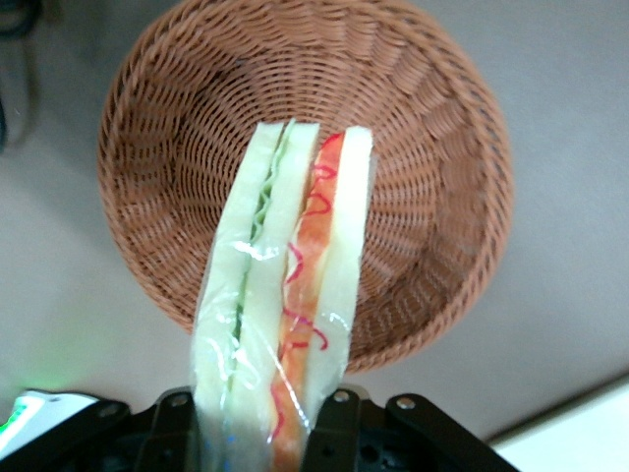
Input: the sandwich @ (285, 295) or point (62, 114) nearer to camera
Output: The sandwich @ (285, 295) is closer.
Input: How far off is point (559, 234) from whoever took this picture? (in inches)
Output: 11.9 inches.
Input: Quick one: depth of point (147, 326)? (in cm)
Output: Estimated at 40.7 centimeters.
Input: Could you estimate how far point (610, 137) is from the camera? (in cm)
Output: Approximately 26.8 centimeters.
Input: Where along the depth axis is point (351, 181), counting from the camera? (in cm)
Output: I'd estimate 14.5 centimeters.
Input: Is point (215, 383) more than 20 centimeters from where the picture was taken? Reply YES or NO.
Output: NO
